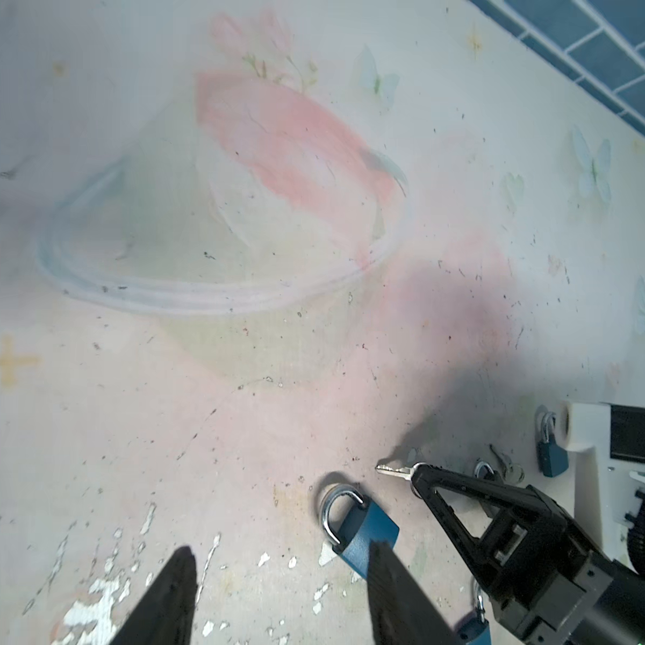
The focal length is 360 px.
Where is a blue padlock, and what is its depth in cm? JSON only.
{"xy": [366, 527], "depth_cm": 26.1}
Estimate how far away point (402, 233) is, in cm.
30.5
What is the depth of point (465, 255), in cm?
34.3
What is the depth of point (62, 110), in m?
0.19
